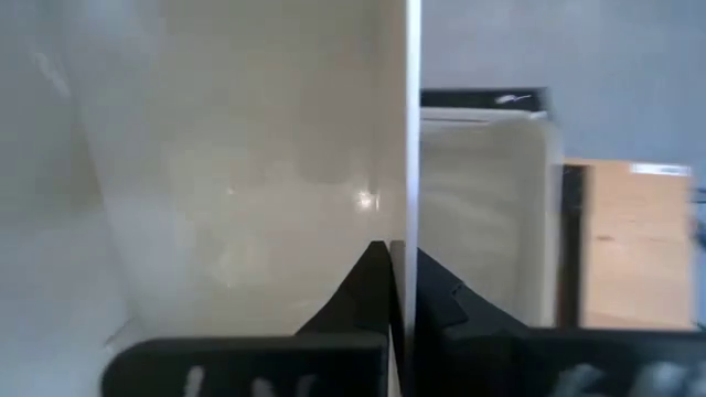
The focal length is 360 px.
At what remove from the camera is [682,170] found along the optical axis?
0.41 meters

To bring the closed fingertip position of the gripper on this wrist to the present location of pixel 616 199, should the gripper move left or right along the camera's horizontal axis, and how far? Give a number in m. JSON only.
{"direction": "right", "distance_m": 0.301}

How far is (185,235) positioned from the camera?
0.542 ft

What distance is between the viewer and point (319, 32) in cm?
14.2

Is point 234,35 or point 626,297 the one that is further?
point 626,297

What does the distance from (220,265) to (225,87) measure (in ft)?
0.26

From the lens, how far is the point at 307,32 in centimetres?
14.2

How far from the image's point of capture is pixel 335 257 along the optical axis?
0.16m

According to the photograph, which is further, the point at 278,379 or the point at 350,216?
the point at 350,216

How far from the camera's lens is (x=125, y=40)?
0.484 feet

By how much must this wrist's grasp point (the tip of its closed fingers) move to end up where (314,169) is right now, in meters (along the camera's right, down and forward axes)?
(-0.026, -0.031, 0.046)

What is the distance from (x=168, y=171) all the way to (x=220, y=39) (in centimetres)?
6.2

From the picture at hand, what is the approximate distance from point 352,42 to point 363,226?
3.02 inches

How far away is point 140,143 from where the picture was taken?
6.19 inches

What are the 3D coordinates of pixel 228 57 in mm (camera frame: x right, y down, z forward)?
(-50, -58, 147)

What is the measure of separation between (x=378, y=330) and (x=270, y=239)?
0.11 metres

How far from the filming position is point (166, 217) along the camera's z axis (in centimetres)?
16.4

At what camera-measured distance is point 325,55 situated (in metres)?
0.14

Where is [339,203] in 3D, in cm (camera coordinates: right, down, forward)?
(-0.5, 0.2, 15.8)

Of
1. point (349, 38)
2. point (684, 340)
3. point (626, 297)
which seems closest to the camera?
point (684, 340)

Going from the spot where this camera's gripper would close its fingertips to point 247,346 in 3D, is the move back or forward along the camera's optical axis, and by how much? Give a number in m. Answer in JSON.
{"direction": "back", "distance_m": 0.075}

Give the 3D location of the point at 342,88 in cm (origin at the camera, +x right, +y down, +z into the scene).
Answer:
(-0.3, -4.5, 14.6)

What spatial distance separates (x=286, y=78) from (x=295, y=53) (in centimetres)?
1.1

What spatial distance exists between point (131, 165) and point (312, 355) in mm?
160

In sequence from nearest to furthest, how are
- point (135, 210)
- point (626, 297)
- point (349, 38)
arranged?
point (349, 38), point (135, 210), point (626, 297)

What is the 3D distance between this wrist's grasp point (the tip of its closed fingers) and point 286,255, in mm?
69
